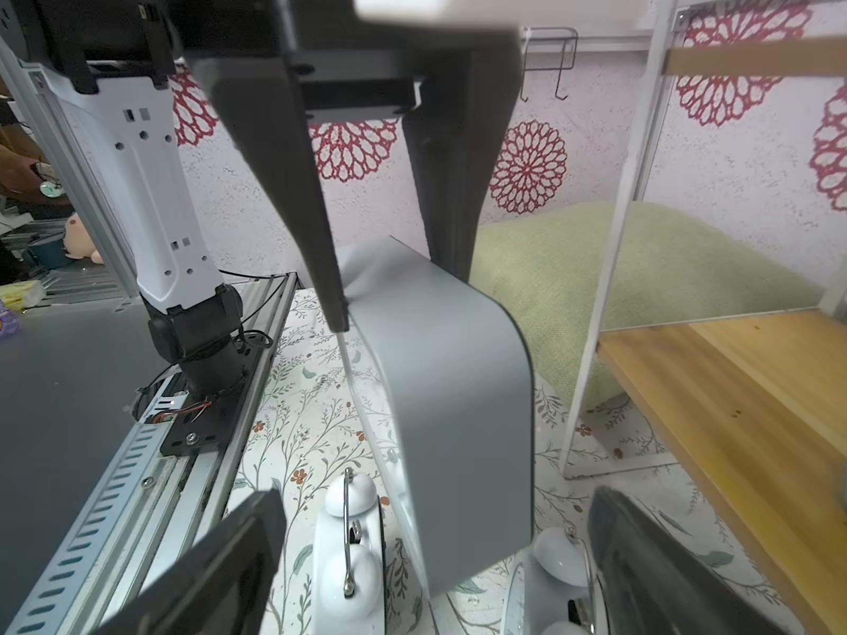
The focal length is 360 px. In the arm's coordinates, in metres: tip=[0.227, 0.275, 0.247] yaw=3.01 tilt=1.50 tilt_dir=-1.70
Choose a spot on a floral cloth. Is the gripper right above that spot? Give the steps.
Floral cloth: at (308, 437)
Going straight down, the gripper lands at: (440, 580)
Error right in the image ≈ -0.154 m
Error up in the image ≈ 0.226 m
Image right, in the arm's axes = (cos(yaw), sin(yaw)) = (cos(3.01), sin(3.01)) = (-0.991, 0.131)
Image up, in the arm's axes = (-sin(yaw), cos(yaw)) = (-0.131, -0.991)
Move = error right × image right + error up × image up = -0.154 × (-0.991, 0.131) + 0.226 × (-0.131, -0.991) = (0.123, -0.244) m
Goal = tip + move = (0.227, 0.275) + (0.123, -0.244) = (0.350, 0.031) m
Length of the move = √(0.123² + (-0.244)²) = 0.273 m
Lined up (within 0.02 m)? 0.273 ≥ 0.02, so no
